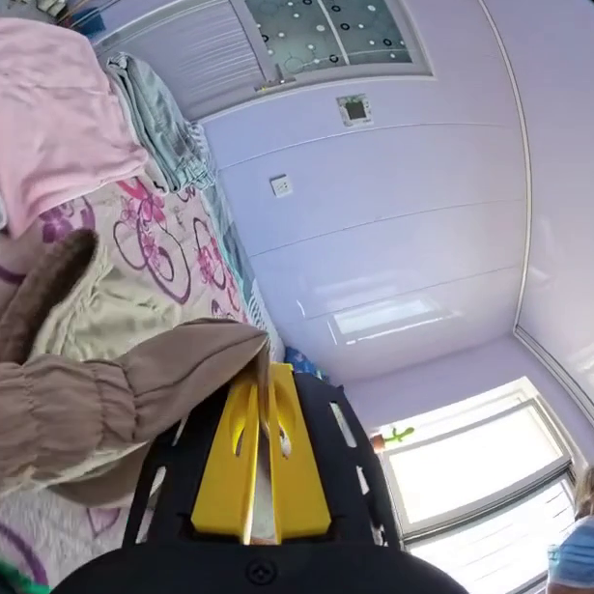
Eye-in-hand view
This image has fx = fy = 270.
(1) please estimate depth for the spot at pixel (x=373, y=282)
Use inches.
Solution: approximately 70.6 in
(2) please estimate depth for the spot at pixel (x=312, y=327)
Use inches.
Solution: approximately 74.3 in
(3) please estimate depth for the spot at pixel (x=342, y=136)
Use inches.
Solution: approximately 55.2 in
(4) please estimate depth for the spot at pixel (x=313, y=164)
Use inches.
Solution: approximately 57.3 in
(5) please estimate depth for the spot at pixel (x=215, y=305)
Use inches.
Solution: approximately 29.5 in
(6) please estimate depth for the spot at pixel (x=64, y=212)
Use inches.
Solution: approximately 9.6 in
